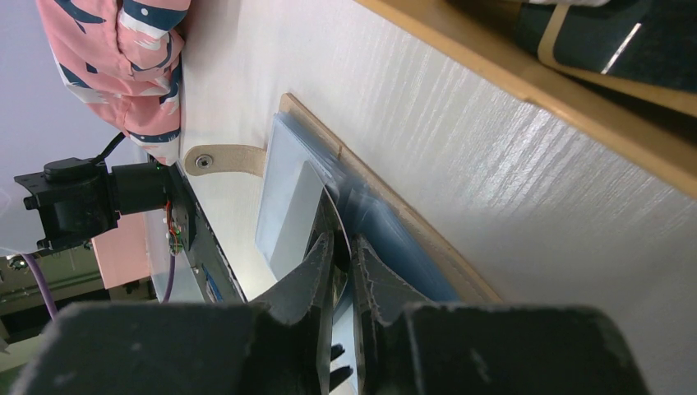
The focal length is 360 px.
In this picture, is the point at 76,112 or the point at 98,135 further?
the point at 98,135

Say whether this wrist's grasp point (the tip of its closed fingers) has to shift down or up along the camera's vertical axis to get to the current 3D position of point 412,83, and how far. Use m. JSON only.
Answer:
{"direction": "up", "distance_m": 0.056}

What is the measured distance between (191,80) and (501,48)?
1.092 feet

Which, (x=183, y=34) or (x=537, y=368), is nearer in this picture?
(x=537, y=368)

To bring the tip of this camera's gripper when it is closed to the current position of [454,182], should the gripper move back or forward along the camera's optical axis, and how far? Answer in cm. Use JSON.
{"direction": "back", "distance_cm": 3.5}

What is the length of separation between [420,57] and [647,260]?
83mm

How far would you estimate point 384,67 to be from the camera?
0.131 m

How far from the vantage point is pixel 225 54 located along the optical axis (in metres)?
0.253

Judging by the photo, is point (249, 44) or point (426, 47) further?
point (249, 44)

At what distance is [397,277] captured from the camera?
0.095 meters

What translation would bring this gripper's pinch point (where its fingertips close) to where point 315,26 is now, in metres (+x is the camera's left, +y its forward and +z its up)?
(0.013, 0.011, 0.095)

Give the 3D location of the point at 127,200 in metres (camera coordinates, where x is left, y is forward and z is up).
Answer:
(0.263, 0.424, -0.002)

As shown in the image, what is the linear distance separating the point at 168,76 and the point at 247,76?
0.170 metres

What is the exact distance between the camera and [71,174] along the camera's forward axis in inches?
14.91

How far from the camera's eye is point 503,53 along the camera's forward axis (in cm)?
6.0

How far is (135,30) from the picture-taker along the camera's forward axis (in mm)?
219

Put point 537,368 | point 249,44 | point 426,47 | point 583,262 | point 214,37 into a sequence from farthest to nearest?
point 214,37
point 249,44
point 426,47
point 583,262
point 537,368

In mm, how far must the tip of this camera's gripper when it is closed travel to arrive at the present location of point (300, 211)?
31

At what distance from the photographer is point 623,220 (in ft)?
0.259

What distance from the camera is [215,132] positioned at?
0.993 feet

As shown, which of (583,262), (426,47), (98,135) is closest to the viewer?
(583,262)

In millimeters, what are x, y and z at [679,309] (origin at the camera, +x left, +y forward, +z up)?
(-70, 74, -23)

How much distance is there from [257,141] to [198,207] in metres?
0.193

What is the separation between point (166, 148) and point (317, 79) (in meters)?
0.306

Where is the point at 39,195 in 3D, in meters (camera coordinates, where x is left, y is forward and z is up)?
(0.307, 0.351, 0.003)

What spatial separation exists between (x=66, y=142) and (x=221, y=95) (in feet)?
1.868

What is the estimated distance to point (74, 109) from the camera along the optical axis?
626mm
